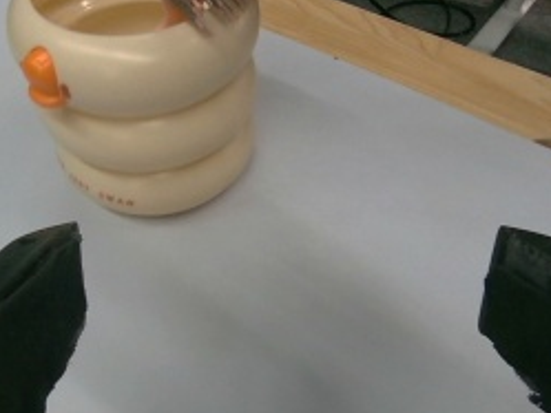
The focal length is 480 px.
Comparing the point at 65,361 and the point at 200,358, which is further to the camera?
the point at 200,358

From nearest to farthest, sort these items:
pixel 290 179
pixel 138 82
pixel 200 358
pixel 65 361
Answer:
pixel 65 361 → pixel 138 82 → pixel 200 358 → pixel 290 179

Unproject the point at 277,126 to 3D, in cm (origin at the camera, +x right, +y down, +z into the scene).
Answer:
(0.1, -4.6, 28.3)

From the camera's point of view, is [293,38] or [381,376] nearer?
[381,376]

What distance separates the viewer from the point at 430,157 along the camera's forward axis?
0.28 metres

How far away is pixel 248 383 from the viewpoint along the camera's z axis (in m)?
0.19

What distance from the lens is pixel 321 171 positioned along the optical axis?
0.26 meters

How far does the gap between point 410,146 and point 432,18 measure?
135.4 centimetres

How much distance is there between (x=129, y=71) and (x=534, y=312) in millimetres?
142

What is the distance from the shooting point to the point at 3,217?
23.2 centimetres

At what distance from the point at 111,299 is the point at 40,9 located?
126 millimetres

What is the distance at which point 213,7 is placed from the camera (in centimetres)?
17.3

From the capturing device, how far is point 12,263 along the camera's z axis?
0.07m

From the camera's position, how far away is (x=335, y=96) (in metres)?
0.30

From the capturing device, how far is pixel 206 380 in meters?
0.19

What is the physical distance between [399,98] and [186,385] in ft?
0.70

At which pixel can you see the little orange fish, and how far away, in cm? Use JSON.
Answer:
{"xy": [43, 76], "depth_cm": 16.6}

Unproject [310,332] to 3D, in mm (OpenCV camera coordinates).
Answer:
(15, 54, 207)
